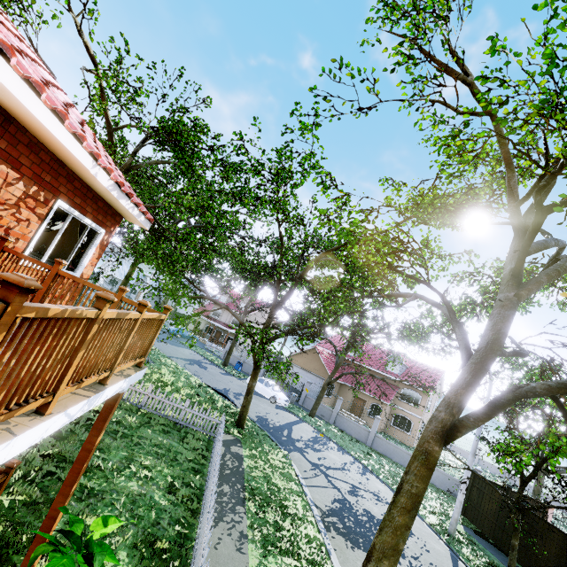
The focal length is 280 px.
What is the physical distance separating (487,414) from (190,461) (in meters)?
9.43

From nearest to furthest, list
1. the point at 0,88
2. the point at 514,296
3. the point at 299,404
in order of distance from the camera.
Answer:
the point at 0,88, the point at 514,296, the point at 299,404

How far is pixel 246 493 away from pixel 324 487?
5080 mm

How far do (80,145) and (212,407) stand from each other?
1521 centimetres

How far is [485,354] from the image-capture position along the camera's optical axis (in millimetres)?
5746

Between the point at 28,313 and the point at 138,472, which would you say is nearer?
the point at 28,313

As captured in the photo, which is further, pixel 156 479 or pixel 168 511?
pixel 156 479

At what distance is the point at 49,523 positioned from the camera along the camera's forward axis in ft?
13.6

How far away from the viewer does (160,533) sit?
6.61 metres

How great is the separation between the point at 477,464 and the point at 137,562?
48106 mm

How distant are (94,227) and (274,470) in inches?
464

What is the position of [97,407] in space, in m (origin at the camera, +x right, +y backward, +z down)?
(-6.94, -10.60, 4.65)

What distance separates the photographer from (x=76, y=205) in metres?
6.01

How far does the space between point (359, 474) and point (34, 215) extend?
755 inches

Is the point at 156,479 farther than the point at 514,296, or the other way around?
the point at 156,479

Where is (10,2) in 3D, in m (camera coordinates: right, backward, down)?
(-10.45, -10.84, -10.76)

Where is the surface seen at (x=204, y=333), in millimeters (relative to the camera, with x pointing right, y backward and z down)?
(-12324, -44062, 7780)

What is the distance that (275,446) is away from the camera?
603 inches

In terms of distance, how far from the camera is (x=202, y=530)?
6.57m

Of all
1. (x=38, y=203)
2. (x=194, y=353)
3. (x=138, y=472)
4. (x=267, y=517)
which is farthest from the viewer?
(x=194, y=353)

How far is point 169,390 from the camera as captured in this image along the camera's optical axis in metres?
16.1

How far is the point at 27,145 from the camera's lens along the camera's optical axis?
4418mm

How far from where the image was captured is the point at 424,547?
38.0ft
